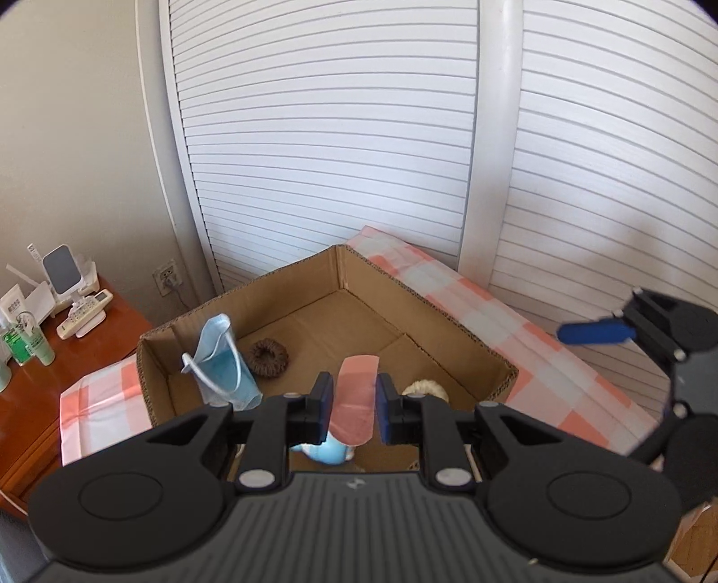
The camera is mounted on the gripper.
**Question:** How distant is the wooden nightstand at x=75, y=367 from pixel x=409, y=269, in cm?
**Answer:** around 55.7cm

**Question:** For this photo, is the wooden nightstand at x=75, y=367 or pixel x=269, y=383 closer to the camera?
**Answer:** pixel x=269, y=383

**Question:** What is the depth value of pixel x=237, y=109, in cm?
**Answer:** around 56.3cm

